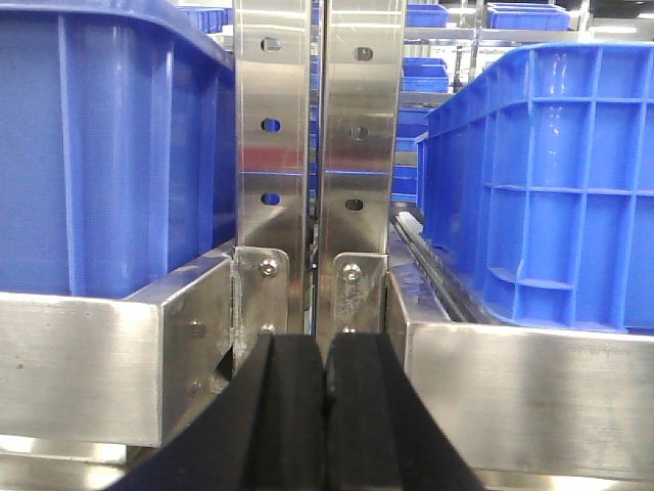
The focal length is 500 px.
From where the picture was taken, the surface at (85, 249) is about 282 millimetres away.
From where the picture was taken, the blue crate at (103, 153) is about 274 millimetres away.
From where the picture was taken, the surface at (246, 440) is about 76 millimetres away.
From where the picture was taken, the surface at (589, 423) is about 242 millimetres away.
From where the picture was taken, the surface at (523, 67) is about 300 millimetres away.
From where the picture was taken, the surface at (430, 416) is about 82 millimetres away.
